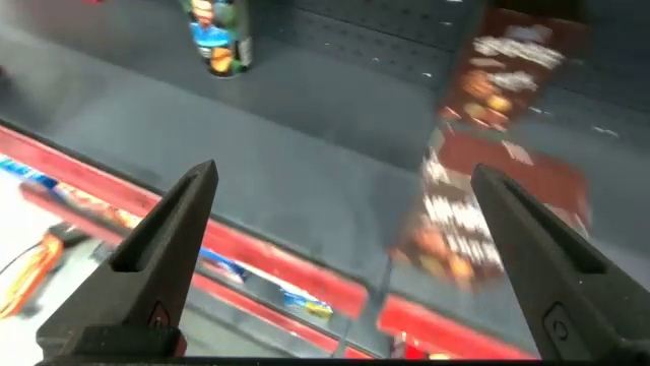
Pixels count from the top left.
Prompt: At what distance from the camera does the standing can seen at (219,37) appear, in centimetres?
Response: 39.7 centimetres

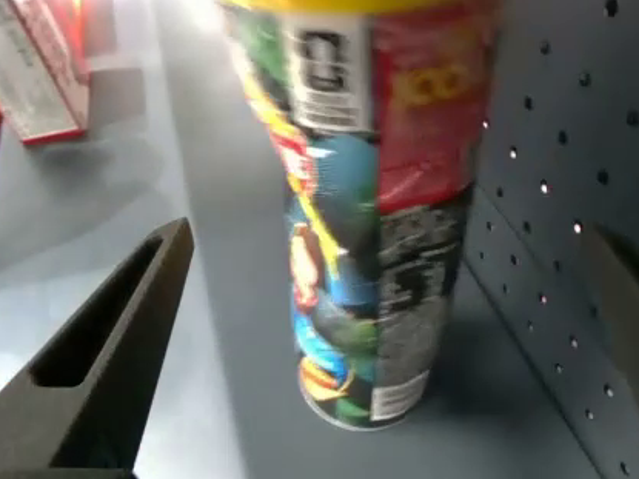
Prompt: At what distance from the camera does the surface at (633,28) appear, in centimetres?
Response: 15.1 centimetres

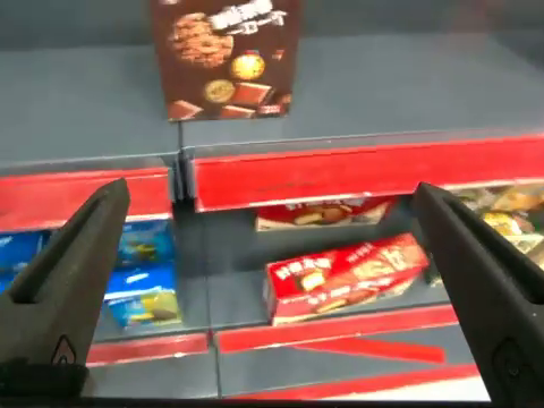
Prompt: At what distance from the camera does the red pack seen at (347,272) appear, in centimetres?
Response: 56.7 centimetres

